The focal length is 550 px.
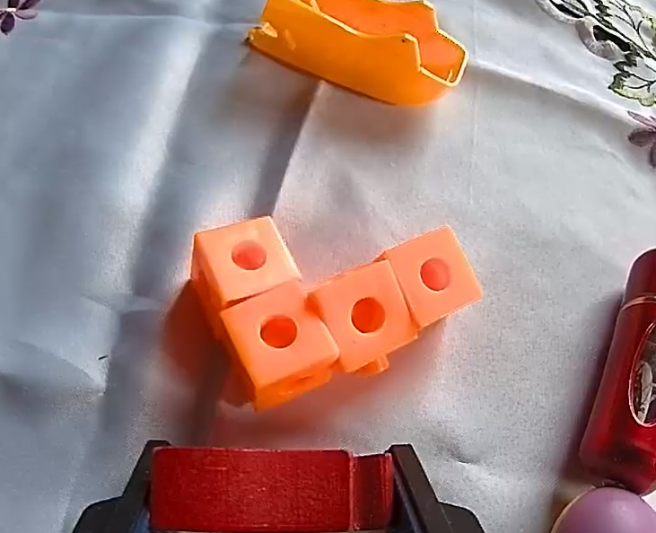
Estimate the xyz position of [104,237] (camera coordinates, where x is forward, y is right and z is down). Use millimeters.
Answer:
(143, -61, -9)

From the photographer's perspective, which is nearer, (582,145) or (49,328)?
(49,328)

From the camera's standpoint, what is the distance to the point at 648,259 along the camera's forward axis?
144mm

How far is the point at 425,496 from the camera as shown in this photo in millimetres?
94

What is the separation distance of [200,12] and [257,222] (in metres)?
0.112

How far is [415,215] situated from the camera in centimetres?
15.9

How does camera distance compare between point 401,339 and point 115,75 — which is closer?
point 401,339

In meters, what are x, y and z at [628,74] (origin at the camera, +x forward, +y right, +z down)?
(0.206, 0.133, -0.086)

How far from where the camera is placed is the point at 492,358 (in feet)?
0.462

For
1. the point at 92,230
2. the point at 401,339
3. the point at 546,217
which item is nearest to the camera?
the point at 401,339

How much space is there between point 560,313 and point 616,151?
78 millimetres

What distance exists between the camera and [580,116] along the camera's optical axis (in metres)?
0.189

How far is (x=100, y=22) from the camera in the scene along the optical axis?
0.606ft

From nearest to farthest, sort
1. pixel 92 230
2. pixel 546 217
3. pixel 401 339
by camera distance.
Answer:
1. pixel 401 339
2. pixel 92 230
3. pixel 546 217

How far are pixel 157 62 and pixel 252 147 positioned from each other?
5.2cm

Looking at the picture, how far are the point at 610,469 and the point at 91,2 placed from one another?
0.779ft

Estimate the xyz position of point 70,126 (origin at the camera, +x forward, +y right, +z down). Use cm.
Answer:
(16.1, -8.2, -4.7)

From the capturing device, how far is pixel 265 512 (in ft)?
0.297

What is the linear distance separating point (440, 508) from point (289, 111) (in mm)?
127

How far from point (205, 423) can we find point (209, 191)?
0.066 m

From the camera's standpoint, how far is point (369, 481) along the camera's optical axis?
0.098 metres

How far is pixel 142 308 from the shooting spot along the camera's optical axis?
0.443 feet
